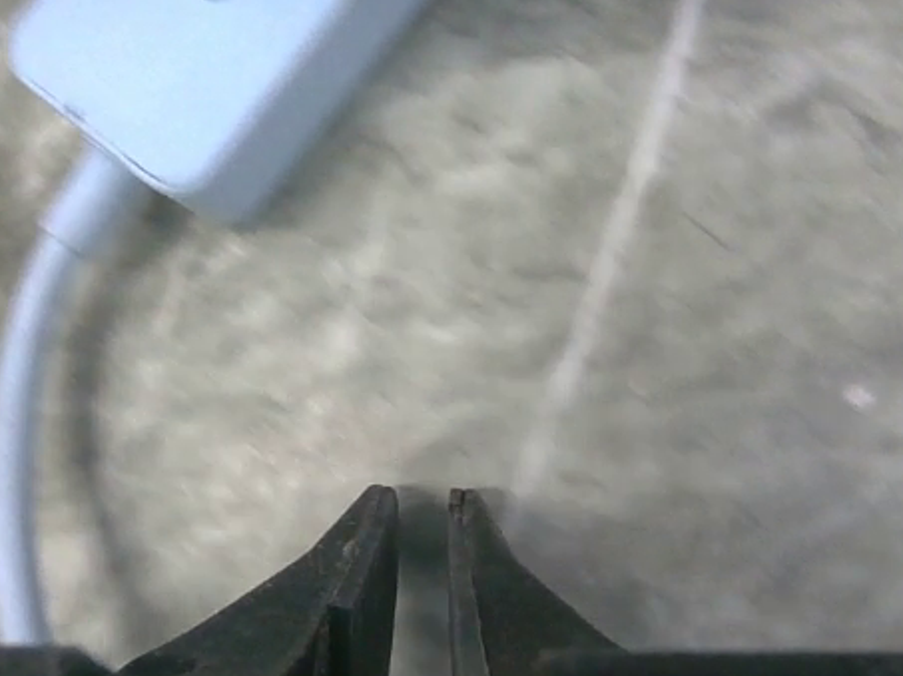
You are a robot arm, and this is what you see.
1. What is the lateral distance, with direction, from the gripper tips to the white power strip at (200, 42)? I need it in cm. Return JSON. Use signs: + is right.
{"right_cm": -3.5}
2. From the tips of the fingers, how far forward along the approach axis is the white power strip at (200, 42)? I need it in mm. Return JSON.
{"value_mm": 49}
